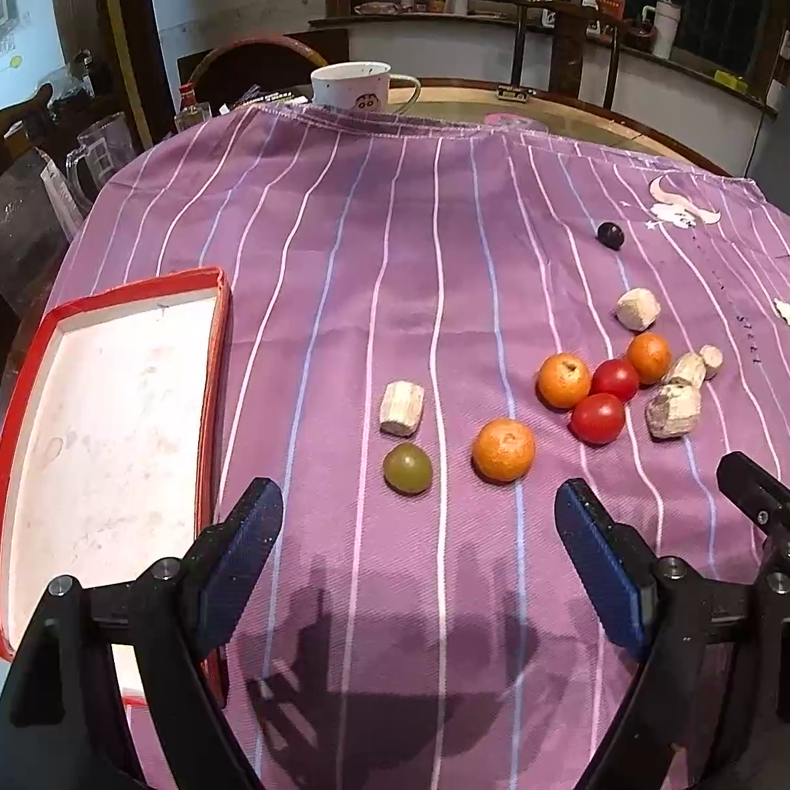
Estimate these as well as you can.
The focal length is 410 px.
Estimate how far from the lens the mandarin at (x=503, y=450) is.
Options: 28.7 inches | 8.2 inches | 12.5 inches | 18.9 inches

8.2 inches

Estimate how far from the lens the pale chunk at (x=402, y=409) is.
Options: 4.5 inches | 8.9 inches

8.9 inches

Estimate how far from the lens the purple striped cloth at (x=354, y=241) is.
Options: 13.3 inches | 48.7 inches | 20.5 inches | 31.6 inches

13.3 inches

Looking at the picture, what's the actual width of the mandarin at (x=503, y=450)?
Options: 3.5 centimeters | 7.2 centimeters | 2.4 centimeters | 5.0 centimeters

3.5 centimeters

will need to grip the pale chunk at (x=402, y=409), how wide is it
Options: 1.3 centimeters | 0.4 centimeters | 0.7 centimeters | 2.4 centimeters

2.4 centimeters

